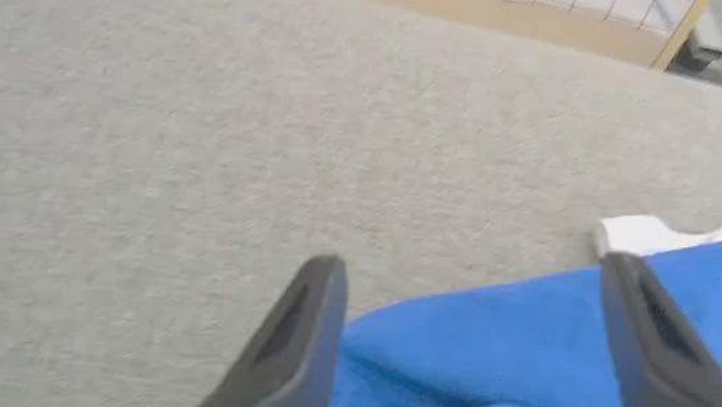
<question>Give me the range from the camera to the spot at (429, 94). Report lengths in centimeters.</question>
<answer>about 29.1 cm</answer>
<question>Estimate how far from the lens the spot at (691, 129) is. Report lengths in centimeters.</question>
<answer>about 30.9 cm</answer>
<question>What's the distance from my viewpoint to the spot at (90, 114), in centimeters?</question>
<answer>about 25.2 cm</answer>
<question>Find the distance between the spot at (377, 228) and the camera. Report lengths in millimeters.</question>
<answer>about 238 mm</answer>
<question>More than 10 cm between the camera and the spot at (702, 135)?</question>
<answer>yes</answer>
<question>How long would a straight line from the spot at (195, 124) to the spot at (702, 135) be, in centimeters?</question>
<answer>about 23.1 cm</answer>
